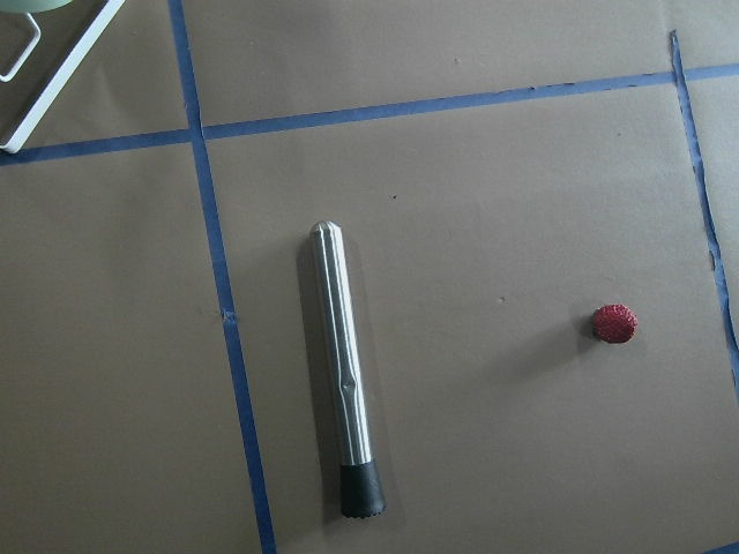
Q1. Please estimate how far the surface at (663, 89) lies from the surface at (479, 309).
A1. 0.250 m.

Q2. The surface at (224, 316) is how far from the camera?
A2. 0.384 m.

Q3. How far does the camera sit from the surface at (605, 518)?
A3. 0.420 m.

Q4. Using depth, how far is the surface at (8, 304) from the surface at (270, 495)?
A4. 0.222 m.

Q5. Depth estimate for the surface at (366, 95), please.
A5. 0.411 m.

